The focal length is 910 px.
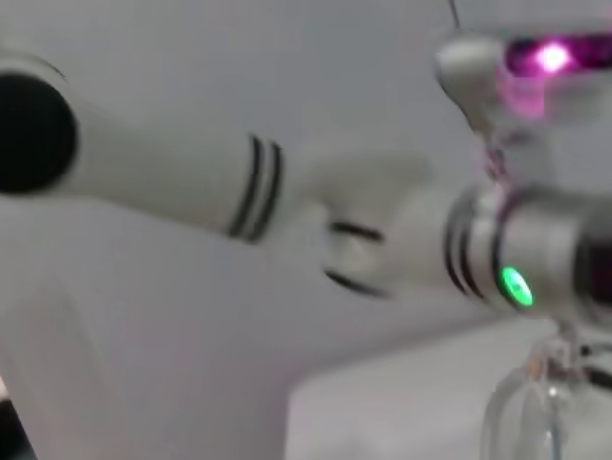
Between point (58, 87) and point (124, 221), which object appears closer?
point (58, 87)

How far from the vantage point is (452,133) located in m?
0.747

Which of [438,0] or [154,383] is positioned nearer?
[438,0]

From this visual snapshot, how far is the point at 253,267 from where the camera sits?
78.7 centimetres

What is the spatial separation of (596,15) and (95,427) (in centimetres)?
103.6

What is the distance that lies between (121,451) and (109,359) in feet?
2.150

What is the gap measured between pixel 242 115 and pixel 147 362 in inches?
9.56

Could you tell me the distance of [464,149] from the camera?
2.466 ft

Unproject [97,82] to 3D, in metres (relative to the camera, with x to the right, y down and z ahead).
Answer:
(-0.166, -0.117, 0.726)

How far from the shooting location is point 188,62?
720 millimetres

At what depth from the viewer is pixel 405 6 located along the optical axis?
704 millimetres

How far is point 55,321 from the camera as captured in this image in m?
1.390

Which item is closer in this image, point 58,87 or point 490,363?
point 58,87

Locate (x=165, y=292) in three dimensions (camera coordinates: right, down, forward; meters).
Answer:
(-0.122, 0.054, 0.796)

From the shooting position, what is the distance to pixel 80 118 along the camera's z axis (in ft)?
1.320

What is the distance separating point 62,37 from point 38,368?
0.822 metres

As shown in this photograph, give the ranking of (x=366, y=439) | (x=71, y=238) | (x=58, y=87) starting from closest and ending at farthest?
(x=58, y=87), (x=366, y=439), (x=71, y=238)

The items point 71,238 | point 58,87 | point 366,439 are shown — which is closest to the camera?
point 58,87

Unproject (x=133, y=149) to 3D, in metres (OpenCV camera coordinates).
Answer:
(-0.080, -0.037, 0.423)

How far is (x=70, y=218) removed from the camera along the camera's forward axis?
773 millimetres

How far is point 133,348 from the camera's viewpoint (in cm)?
81.6

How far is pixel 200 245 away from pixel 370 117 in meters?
0.182

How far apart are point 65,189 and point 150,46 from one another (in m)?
0.325
